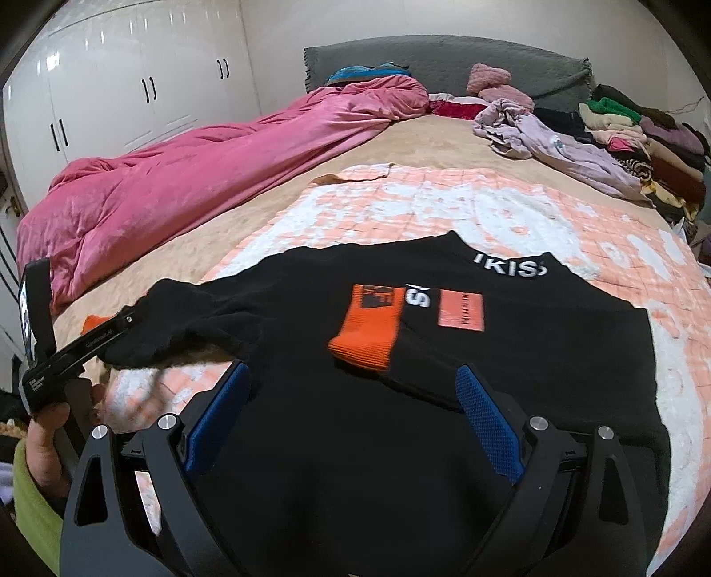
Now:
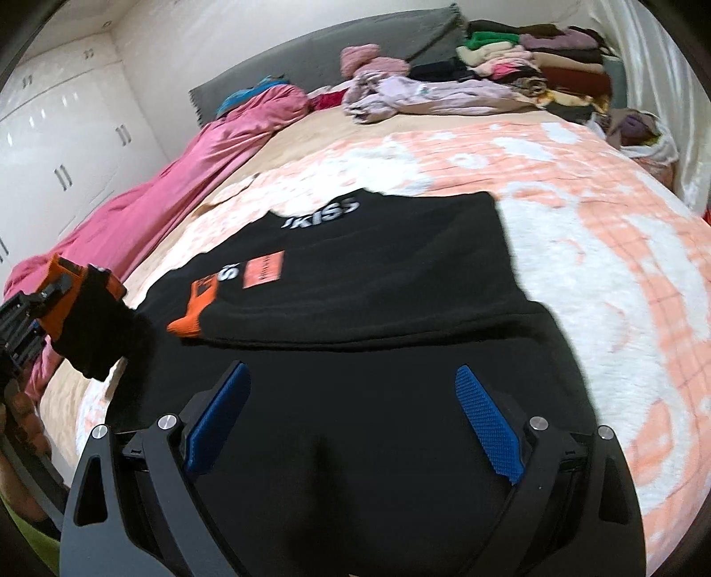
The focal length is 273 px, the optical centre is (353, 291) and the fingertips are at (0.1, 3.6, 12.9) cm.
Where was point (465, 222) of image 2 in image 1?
[632, 335]
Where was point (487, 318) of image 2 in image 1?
[641, 430]
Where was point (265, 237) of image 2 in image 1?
[448, 264]
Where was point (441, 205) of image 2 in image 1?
[615, 308]
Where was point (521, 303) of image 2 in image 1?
[658, 424]
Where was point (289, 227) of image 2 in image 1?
[481, 265]
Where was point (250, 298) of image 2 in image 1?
[441, 339]
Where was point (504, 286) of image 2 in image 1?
[652, 406]
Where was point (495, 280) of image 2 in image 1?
[647, 399]
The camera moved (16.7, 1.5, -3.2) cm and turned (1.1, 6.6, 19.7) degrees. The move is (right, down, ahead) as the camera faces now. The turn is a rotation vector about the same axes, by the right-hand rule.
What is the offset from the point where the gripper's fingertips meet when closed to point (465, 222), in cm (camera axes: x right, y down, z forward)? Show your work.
In image 1: (632, 335)
Lens distortion: too large to triangulate
Depth ≈ 23.2 cm
Right of the camera ≈ 10.3 cm
Down from the camera ≈ -6.4 cm
From the fingertips = (right, down, depth) - fingertips = (10.3, -6.4, 23.2) - (0.1, 3.6, 12.9) = (10.2, -10.0, 10.3) cm
Between the fingers? no
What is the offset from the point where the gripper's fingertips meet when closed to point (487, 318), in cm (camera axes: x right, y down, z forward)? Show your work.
In image 1: (641, 430)
Lens distortion: too large to triangulate
Depth ≈ 16.1 cm
Right of the camera ≈ 8.7 cm
Down from the camera ≈ 1.7 cm
From the fingertips = (right, down, depth) - fingertips = (8.7, 1.7, 16.1) - (0.1, 3.6, 12.9) = (8.6, -1.9, 3.2) cm
Between the fingers? no
